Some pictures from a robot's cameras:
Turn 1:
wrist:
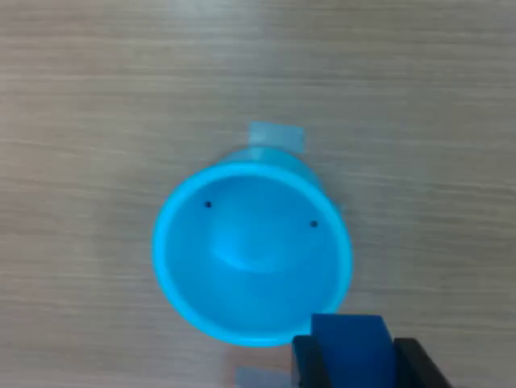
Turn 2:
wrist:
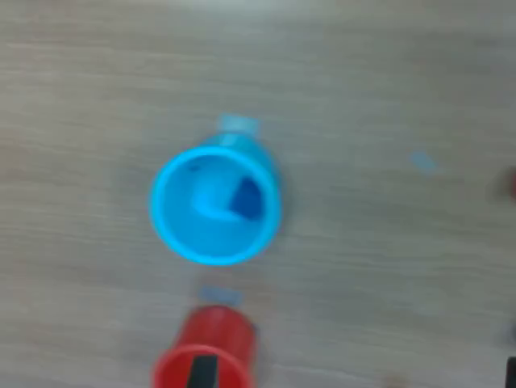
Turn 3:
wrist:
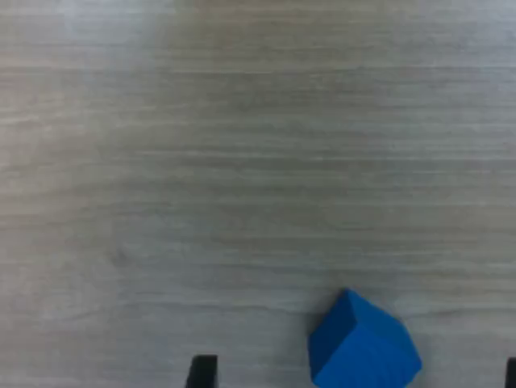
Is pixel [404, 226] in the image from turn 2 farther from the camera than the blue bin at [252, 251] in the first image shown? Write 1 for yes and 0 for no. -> 1
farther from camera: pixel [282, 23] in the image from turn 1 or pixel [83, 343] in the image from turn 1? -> pixel [83, 343] in the image from turn 1
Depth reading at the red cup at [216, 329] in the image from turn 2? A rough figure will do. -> 46 centimetres
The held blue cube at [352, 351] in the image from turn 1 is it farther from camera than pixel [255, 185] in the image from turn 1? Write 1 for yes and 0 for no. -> 0
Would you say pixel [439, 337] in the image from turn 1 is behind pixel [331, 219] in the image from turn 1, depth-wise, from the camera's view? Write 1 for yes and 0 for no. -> 1
